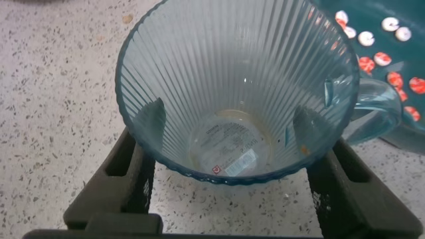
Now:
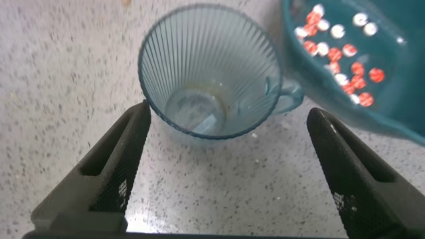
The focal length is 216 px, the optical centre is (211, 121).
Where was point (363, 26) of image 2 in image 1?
[395, 31]
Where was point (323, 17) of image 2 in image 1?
[347, 24]
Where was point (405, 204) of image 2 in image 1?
on the gripper
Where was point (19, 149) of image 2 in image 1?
[1, 194]
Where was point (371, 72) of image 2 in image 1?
[411, 82]
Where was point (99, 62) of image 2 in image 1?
[97, 85]
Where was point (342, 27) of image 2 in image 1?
[370, 34]
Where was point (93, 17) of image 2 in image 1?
[92, 36]
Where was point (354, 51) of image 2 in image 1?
[388, 59]
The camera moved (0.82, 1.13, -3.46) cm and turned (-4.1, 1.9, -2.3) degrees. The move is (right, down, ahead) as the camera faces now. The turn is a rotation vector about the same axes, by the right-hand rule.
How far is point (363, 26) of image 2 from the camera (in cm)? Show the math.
Match in image 1: (395, 31)
Lens distortion: small
Corrected for the turn = (395, 31) rotated by (4.1, -1.9, 2.3) degrees = (392, 23)
Parallax in x = 392 - 363 = 29 px
Pixels from centre = 392 - 211 = 181 px
Depth = (focal length * move right - pixels from centre * move ahead) / parallax = (216 * 0.82 - 181 * (-3.46)) / 29 = (177.12 - (-626.26)) / 29 = 803.38 / 29 = 27.7 cm
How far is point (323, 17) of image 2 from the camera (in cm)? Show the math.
Match in image 1: (347, 24)
Lens distortion: small
Corrected for the turn = (347, 24) rotated by (4.1, -1.9, 2.3) degrees = (346, 13)
Parallax in x = 346 - 323 = 23 px
Pixels from centre = 346 - 211 = 135 px
Depth = (focal length * move right - pixels from centre * move ahead) / parallax = (216 * 0.82 - 135 * (-3.46)) / 23 = (177.12 - (-467.1)) / 23 = 644.22 / 23 = 28.0 cm
